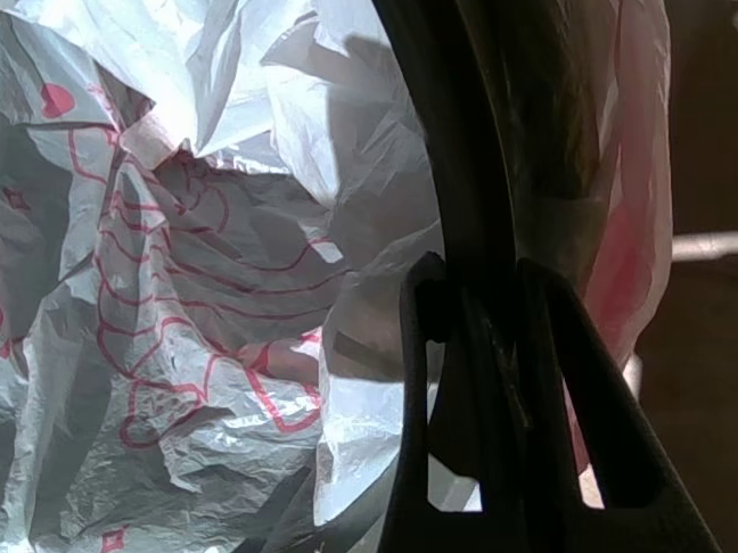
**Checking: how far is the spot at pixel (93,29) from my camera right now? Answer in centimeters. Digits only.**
19.6

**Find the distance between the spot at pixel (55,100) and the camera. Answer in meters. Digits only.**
0.246

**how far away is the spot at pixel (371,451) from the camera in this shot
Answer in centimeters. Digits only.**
16.1

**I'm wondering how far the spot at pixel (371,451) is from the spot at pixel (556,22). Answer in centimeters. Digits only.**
9.6

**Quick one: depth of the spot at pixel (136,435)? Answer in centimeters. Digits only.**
21.9

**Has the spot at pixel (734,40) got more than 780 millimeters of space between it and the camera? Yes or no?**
No.

